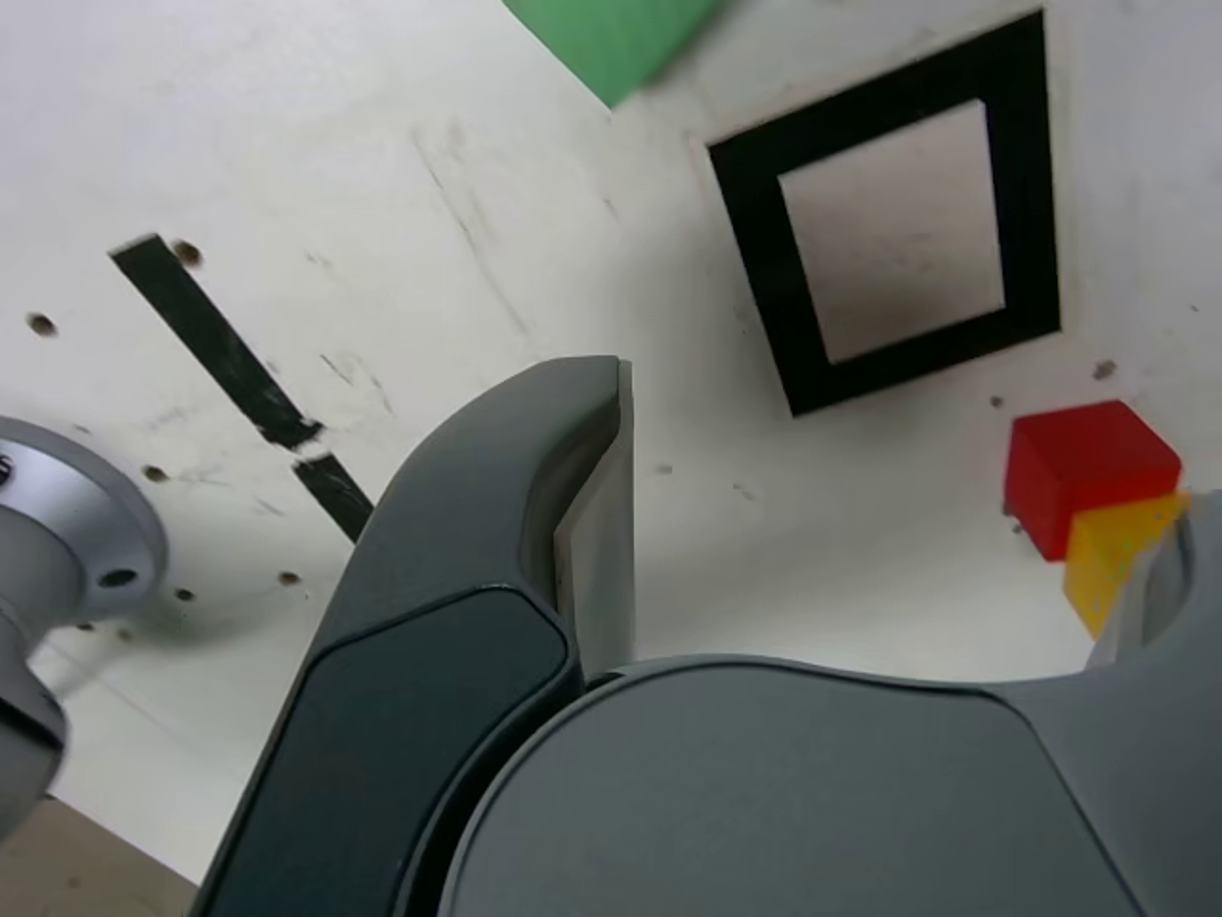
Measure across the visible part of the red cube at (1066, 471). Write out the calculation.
Physical size ≈ 5.8 cm
Edges: (1006, 509), (1142, 425)
Size in pixels = √((1142 - 1006)² + (509 - 425)²) = 160 px
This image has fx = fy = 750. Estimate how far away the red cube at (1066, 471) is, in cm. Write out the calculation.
Distance = focal length · physical size / size in pixels = 750 · 5.8 / 160 = 27.2 cm
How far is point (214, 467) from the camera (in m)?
0.289
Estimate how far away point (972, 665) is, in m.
0.366
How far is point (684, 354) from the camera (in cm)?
26.1
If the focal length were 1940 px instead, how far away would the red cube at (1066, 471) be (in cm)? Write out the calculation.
Distance = focal length · physical size / size in pixels = 1940 · 5.8 / 160 = 70.3 cm
